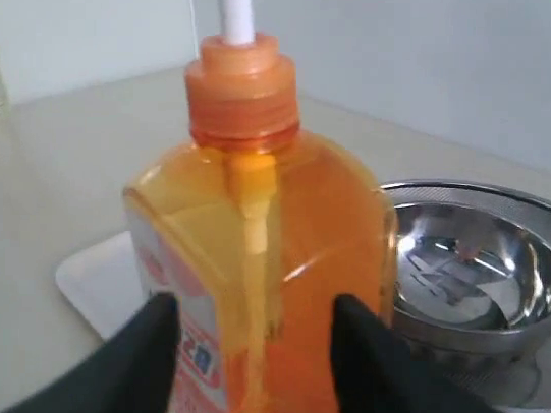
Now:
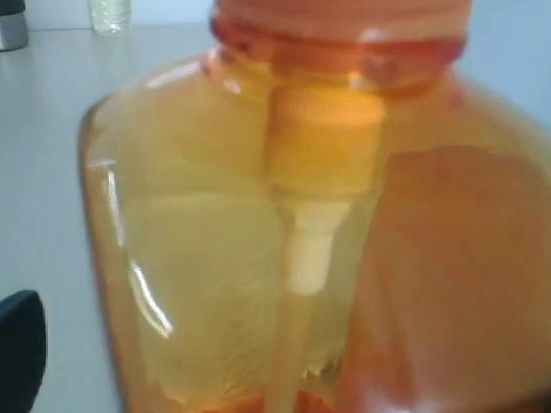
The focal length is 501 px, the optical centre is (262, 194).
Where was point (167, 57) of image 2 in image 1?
[54, 129]
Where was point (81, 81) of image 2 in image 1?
out of view
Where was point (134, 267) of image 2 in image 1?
moved
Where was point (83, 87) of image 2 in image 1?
out of view
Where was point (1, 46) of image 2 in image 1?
out of view
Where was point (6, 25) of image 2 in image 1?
out of view
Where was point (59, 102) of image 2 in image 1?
out of view
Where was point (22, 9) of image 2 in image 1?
out of view
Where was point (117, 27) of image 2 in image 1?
out of view
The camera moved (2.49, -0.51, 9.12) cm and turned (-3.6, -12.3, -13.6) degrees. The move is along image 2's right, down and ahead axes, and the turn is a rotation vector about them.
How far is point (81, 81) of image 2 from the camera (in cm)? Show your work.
Same point in image 1: out of view, so can't triangulate
Depth by eye ≈ 63.2 cm
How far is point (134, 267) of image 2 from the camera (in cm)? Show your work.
Same point in image 1: it moved, so can't triangulate
Depth by eye ≈ 34.3 cm
